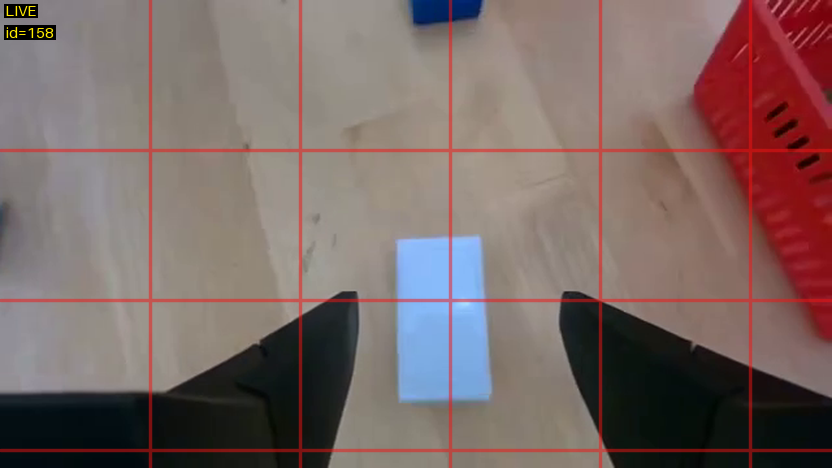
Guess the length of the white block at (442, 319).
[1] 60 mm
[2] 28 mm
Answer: [1] 60 mm
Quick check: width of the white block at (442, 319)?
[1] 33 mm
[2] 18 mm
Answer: [1] 33 mm
